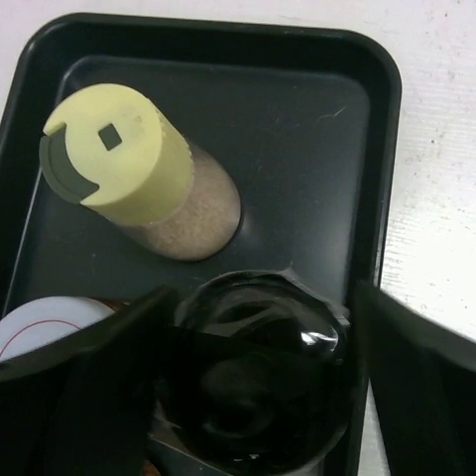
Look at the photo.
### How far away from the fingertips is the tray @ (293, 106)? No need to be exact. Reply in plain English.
0.15m away.

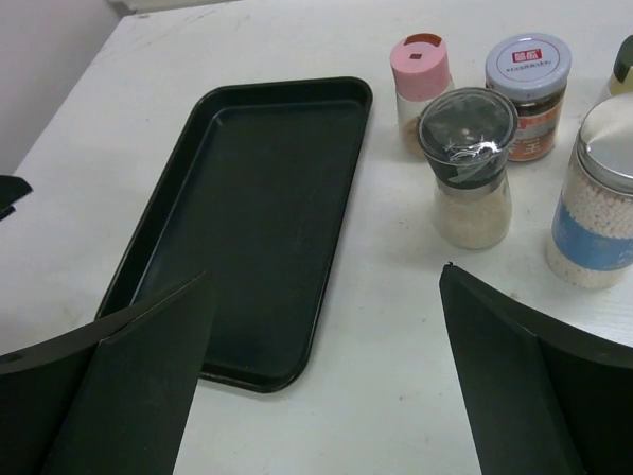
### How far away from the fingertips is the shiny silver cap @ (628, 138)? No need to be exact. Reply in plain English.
0.17m away.

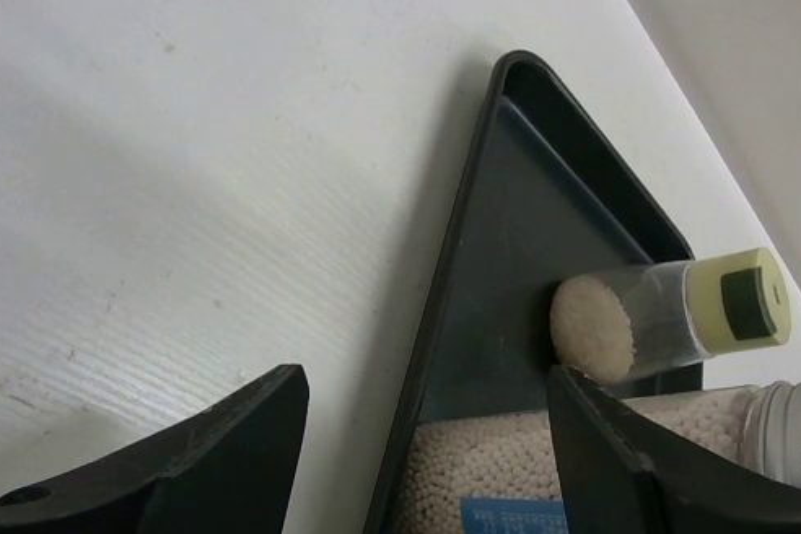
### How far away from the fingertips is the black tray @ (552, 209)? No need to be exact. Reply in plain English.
0.24m away.

